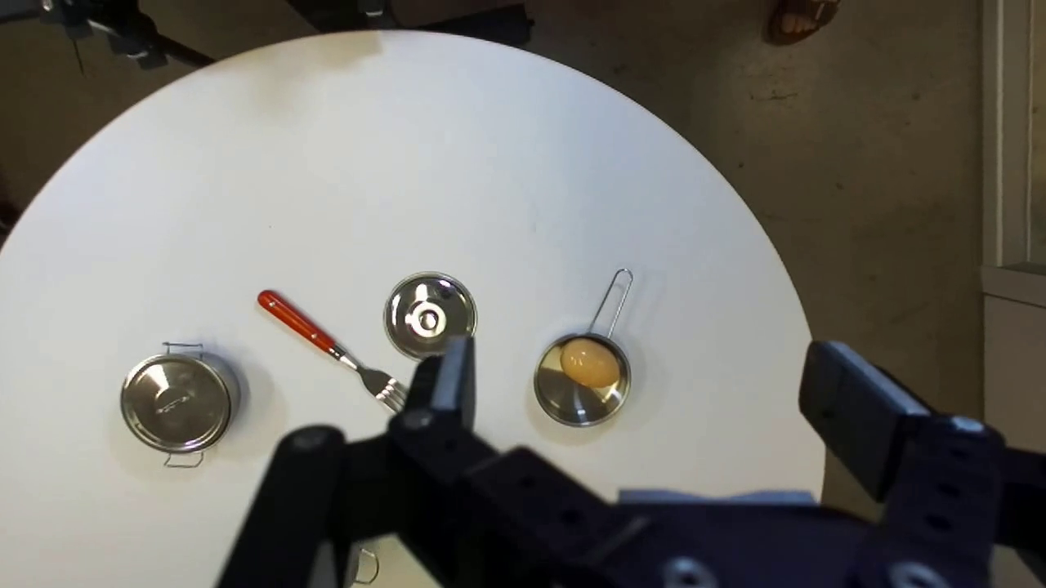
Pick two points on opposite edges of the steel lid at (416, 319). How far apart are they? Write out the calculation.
Real size ≈ 9.1 cm
Edge pixels: (389, 337), (465, 289)
Size in pixels = √((465 − 389)² + (337 − 289)²) = 90 px
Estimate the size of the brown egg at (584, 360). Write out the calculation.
Real size ≈ 6.2 cm
Edge pixels: (562, 349), (619, 378)
Size in pixels = √((619 − 562)² + (378 − 349)²) = 64 px
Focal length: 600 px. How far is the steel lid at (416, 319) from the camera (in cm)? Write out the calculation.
Distance from the camera = focal length × real size ÷ size in pixels = 600 × 9.1 ÷ 90 = 60.7 cm
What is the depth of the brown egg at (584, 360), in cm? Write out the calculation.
Distance from the camera = focal length × real size ÷ size in pixels = 600 × 6.2 ÷ 64 = 58.1 cm
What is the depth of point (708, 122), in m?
1.307
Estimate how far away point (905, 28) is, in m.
1.299
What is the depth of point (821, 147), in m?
1.330
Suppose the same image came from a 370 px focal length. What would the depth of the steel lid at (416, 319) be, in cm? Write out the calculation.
Distance from the camera = focal length × real size ÷ size in pixels = 370 × 9.1 ÷ 90 = 37.4 cm
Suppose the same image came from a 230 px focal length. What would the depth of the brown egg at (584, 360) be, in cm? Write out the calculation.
Distance from the camera = focal length × real size ÷ size in pixels = 230 × 6.2 ÷ 64 = 22.3 cm
